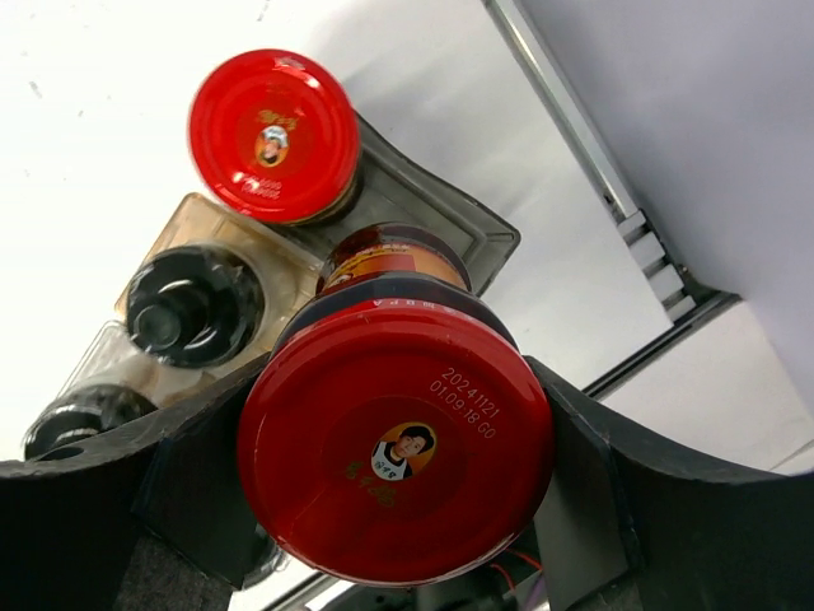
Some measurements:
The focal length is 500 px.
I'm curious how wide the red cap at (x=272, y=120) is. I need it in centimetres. 6.5 cm wide.
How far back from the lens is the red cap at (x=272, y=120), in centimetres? It's roughly 19.1 cm from the lens.
